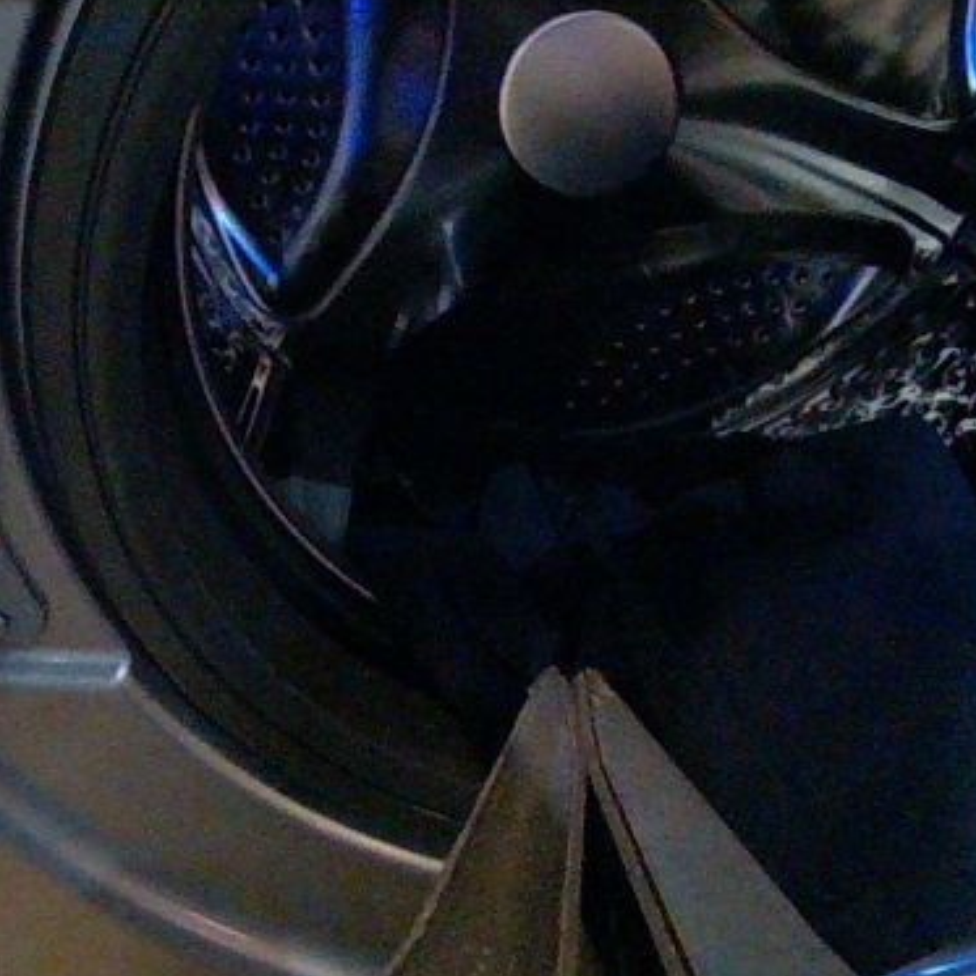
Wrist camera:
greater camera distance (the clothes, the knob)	the knob
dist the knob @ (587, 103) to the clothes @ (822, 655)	43 cm
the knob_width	11 cm
